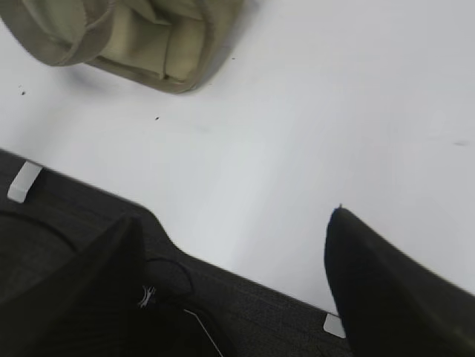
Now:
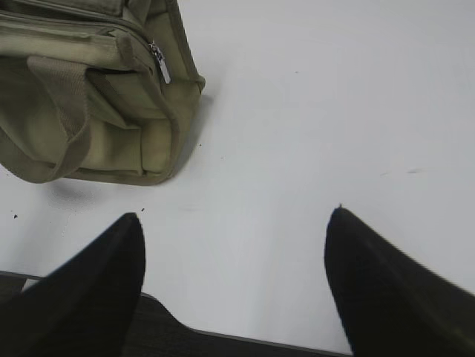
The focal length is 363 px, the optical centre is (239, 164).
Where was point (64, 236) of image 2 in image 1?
[72, 127]
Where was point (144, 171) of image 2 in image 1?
[166, 76]
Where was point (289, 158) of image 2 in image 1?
[328, 96]
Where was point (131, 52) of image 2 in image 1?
out of view
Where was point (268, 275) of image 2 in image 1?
[276, 218]
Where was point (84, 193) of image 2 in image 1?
[98, 85]
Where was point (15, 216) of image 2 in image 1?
[23, 93]
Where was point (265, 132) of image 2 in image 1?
[309, 59]
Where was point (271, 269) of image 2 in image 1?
[280, 213]
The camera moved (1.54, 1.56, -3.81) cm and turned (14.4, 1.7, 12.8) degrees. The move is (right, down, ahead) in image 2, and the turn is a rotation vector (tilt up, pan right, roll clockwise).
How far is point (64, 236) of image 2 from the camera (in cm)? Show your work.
In image 1: (72, 127)
Lens distortion: small
Corrected for the turn = (72, 127) rotated by (-14.4, -1.7, -12.8) degrees = (62, 259)
Shift in y = 259 - 236 = 23 px
Pixels from centre = 259 - 164 = 95 px
Depth = (focal length * move down - pixels from centre * move ahead) / shift = (363 * 1.56 - 95 * (-3.81)) / 23 = (566.28 - (-361.95)) / 23 = 928.23 / 23 = 40.4 cm
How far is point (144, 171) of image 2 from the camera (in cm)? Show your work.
In image 1: (166, 76)
Lens distortion: small
Corrected for the turn = (166, 76) rotated by (-14.4, -1.7, -12.8) degrees = (149, 187)
Shift in y = 187 - 171 = 16 px
Pixels from centre = 187 - 164 = 23 px
Depth = (focal length * move down - pixels from centre * move ahead) / shift = (363 * 1.56 - 23 * (-3.81)) / 16 = (566.28 - (-87.63)) / 16 = 653.91 / 16 = 40.9 cm
